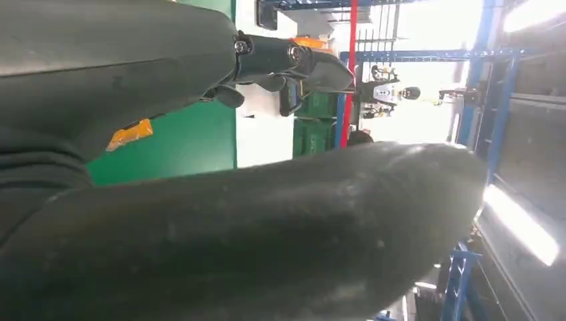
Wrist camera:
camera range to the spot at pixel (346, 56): 2.26 meters
